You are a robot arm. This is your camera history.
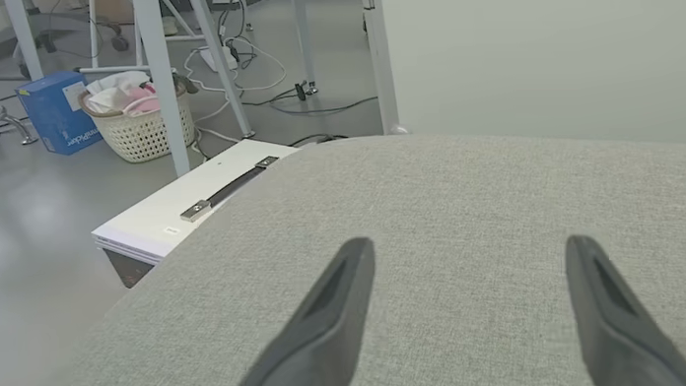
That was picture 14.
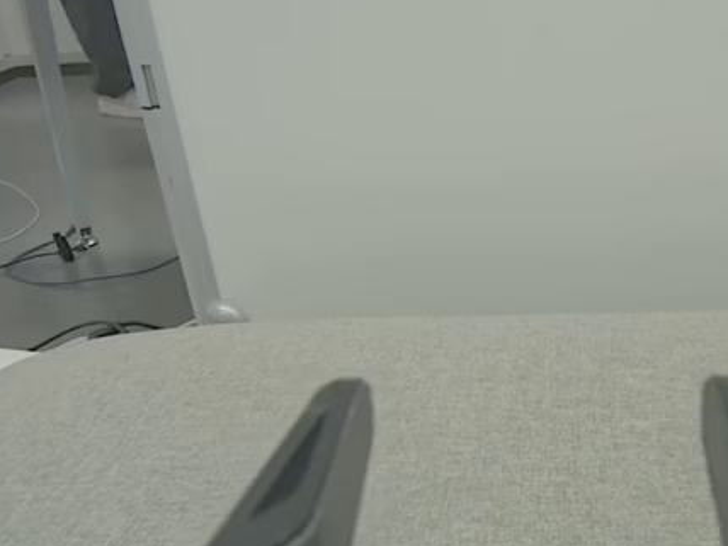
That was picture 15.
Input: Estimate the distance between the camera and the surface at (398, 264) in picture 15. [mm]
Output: 734
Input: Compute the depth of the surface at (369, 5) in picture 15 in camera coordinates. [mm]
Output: 643
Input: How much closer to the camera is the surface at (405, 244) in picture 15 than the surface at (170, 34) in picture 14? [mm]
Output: 2025
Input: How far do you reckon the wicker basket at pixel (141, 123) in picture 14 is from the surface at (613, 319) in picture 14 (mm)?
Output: 1482
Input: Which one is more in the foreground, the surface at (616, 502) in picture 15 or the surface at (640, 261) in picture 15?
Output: surface at (616, 502) in picture 15
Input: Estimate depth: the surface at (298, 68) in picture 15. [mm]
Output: 680
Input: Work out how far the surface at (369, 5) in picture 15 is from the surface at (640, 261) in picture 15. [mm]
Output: 292
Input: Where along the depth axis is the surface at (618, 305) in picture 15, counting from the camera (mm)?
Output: 695
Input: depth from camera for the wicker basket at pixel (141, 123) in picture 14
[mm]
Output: 1428
